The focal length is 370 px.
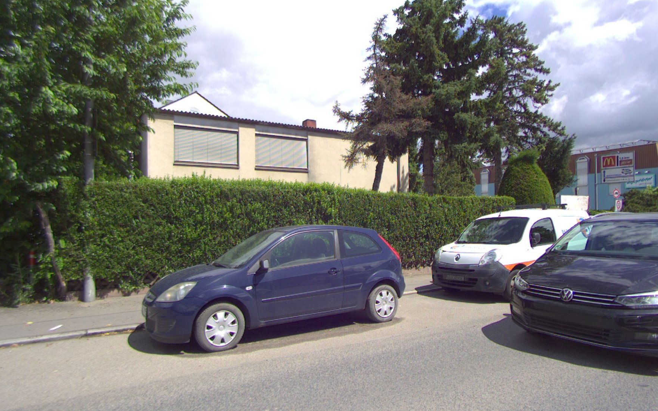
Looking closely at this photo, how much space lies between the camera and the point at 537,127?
18925mm

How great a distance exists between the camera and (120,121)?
8.83m

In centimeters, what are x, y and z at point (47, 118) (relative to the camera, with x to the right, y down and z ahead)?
(-495, -148, 645)

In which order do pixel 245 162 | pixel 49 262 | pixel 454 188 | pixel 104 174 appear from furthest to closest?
1. pixel 454 188
2. pixel 245 162
3. pixel 104 174
4. pixel 49 262

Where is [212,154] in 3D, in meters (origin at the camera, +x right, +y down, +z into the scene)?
(-5.45, -2.31, 17.27)

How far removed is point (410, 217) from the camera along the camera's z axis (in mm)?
10604

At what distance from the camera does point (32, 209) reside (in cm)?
685

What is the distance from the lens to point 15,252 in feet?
21.6

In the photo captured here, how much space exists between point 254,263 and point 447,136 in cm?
1199

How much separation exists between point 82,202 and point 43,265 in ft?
4.17

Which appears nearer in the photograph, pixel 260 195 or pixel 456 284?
pixel 456 284

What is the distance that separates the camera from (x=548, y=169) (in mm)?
18537

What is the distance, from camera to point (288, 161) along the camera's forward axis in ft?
63.1

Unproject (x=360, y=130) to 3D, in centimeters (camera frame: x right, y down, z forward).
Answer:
(108, -250, 1298)

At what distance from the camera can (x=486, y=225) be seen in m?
9.27

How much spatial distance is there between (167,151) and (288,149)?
5908 mm

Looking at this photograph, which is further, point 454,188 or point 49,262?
point 454,188

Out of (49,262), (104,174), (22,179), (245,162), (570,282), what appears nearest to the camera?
(570,282)

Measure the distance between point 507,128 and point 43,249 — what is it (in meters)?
22.5

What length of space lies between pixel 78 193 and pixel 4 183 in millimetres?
1012

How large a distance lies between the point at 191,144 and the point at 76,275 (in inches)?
438

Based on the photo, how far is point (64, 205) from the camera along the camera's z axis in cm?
635

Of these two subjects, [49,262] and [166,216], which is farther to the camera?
[166,216]
